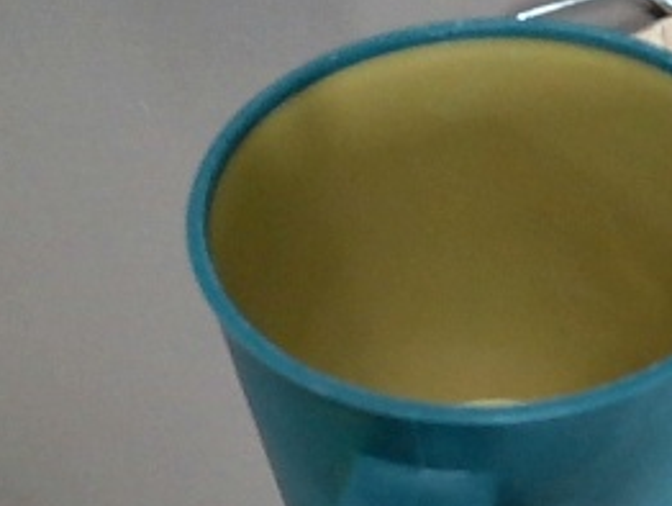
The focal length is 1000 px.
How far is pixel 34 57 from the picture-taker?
18.71 inches

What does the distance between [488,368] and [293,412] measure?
8.4cm

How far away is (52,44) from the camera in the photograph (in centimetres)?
47.4

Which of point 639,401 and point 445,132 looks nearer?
point 639,401

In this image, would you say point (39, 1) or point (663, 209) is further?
point (39, 1)

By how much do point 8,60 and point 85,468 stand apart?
193 mm

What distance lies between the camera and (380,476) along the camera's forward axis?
11.5 centimetres

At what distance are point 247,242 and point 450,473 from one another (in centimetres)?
5.7

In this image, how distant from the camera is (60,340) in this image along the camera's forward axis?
0.49 metres

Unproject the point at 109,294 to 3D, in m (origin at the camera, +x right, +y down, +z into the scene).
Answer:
(-0.105, 0.021, 0.490)

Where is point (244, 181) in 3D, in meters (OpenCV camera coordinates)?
(-0.013, -0.010, 0.154)

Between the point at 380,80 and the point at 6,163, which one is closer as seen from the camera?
the point at 380,80

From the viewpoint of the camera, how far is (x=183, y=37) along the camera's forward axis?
473mm

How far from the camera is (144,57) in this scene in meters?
0.47

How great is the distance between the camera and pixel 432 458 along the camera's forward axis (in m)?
0.11

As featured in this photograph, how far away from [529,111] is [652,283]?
3.6 cm

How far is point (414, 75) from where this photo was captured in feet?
0.54
